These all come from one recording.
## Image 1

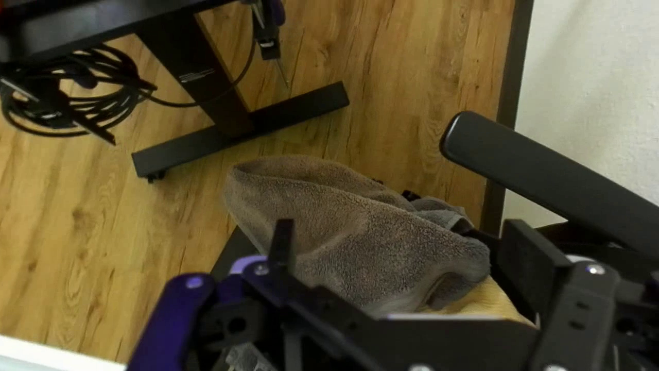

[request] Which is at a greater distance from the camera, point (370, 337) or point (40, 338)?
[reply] Point (40, 338)
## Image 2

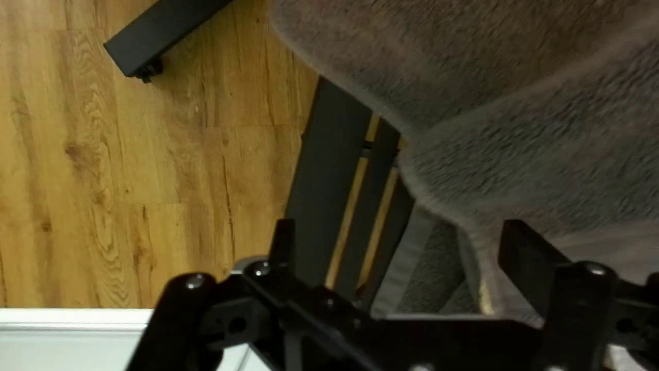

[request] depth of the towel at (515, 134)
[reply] 19.0 cm
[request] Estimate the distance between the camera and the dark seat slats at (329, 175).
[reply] 28.7 cm
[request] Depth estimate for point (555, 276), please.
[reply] 12.3 cm
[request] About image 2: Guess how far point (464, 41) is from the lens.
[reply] 20.6 cm
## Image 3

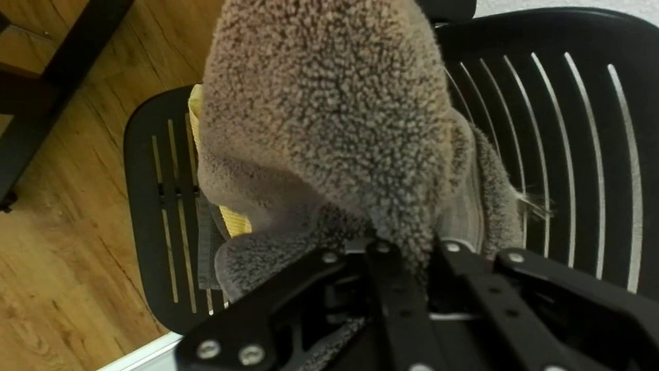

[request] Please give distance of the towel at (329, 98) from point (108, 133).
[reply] 99.9 cm
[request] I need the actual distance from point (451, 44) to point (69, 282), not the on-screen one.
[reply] 106.8 cm
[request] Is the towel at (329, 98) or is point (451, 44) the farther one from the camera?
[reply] Point (451, 44)
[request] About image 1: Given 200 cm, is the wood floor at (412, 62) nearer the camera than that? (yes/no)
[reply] Yes
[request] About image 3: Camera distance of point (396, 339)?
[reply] 7.7 cm
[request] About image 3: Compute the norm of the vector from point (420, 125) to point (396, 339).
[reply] 7.0 cm
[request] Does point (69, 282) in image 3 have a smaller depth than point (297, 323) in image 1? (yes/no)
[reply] No
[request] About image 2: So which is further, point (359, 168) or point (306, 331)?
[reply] Point (359, 168)
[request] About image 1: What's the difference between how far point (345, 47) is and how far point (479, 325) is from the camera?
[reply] 102.9 cm
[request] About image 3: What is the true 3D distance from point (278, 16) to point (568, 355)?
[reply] 11.6 cm
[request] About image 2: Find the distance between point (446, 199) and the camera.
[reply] 20.3 cm
